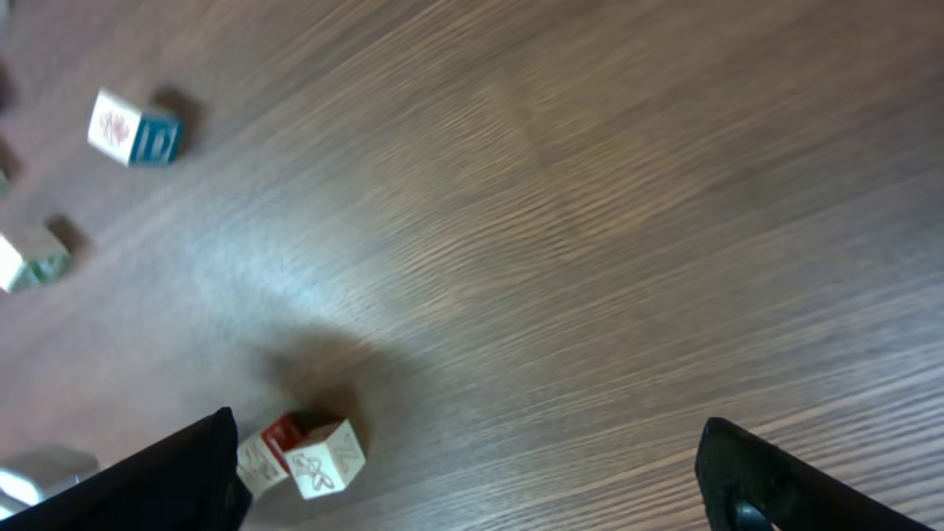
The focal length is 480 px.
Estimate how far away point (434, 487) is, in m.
0.289
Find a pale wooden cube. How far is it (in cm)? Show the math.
Location: (326, 459)
Edges: (292, 475), (358, 447)
Size in the image = sqrt((358 - 292)^2 + (475 - 447)^2) = 72 px
Physical size ≈ 4.0 cm
Depth = focal length * physical size / size in the image = 480 * 4.0 / 72 = 26.7 cm
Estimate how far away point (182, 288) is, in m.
0.309
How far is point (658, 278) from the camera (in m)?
0.241
